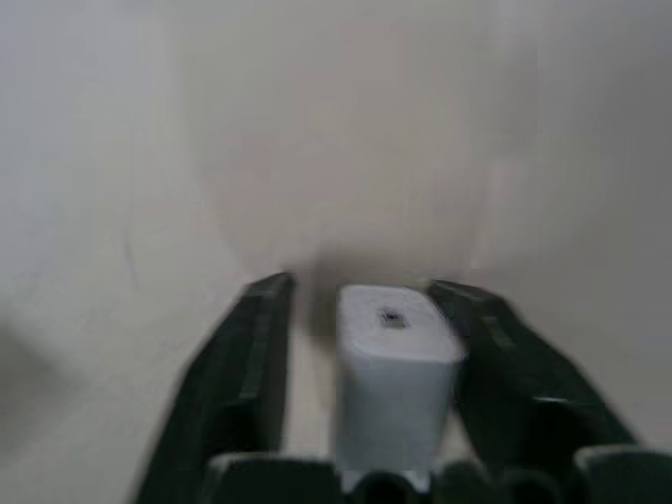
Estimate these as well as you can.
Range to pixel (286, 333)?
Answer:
Close to 0.088 metres.
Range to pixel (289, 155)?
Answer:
Close to 0.100 metres.
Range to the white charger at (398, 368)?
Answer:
Close to 0.074 metres.
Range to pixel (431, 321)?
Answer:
Close to 0.085 metres.
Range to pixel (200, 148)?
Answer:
Close to 0.100 metres.
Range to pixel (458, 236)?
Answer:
Close to 0.104 metres.
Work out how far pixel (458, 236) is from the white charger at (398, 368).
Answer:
I get 0.043 metres.
